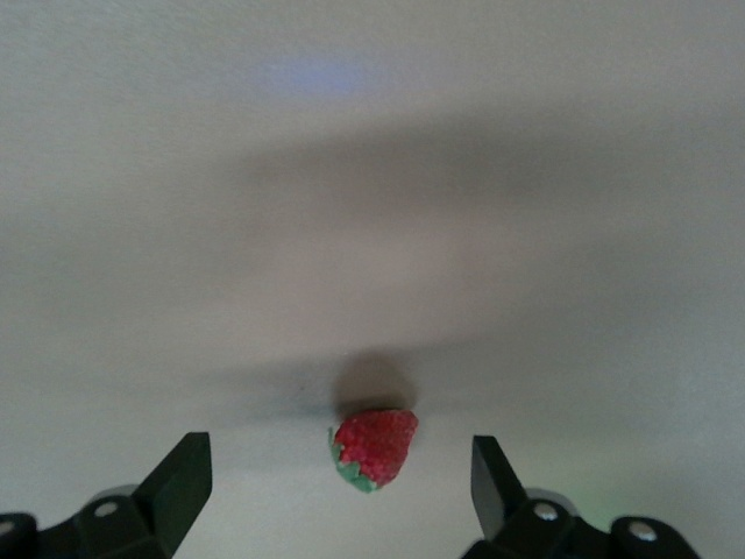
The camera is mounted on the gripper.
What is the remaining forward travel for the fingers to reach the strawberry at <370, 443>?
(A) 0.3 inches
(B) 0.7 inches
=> (A)
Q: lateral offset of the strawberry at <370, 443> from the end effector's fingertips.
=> right by 0.4 inches
